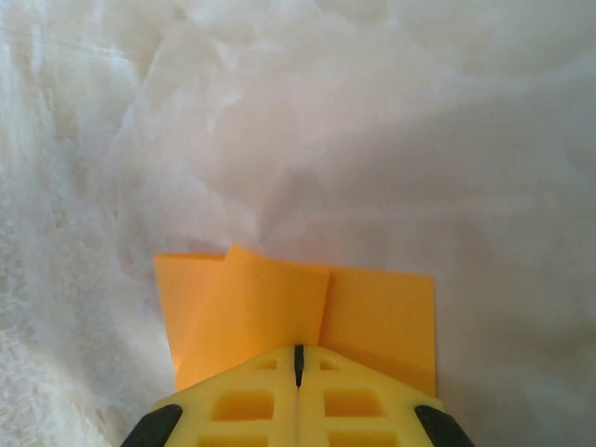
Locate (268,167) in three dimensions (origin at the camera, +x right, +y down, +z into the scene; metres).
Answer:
(-0.008, -0.016, 0.099)

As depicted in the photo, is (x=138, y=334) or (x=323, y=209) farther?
(x=138, y=334)

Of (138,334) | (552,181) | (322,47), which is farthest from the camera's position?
(138,334)

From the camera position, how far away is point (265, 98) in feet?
0.315

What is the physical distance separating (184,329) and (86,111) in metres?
0.108

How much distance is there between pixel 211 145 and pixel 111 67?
68mm

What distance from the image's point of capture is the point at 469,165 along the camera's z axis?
0.222 feet

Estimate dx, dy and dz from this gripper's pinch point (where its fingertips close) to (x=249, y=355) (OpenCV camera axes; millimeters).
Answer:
(-15, 2, 14)

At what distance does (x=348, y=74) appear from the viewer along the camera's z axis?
0.263ft

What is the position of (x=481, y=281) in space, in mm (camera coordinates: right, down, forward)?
(35, 10, 70)

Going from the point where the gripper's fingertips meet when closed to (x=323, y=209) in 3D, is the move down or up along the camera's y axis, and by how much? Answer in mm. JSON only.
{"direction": "up", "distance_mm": 40}

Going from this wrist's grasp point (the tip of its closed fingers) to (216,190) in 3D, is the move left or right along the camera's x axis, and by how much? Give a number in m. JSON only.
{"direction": "left", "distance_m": 0.026}

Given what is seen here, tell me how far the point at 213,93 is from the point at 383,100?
0.180ft

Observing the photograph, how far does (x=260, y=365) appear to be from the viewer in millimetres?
80

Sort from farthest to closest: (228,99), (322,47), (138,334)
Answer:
(138,334) → (228,99) → (322,47)

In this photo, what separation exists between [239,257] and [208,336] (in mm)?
36

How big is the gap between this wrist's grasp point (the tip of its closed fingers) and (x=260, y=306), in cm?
1.9

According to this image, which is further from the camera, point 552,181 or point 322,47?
point 322,47

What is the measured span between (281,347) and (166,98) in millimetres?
90

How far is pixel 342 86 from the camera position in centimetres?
8.1

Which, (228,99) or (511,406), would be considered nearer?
(511,406)

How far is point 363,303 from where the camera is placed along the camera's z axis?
85 mm

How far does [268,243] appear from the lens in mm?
103

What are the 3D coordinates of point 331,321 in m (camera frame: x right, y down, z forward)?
(0.008, 0.023, 0.090)

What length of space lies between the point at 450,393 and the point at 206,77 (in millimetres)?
105

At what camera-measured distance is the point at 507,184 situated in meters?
0.064

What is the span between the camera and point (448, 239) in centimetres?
7.2
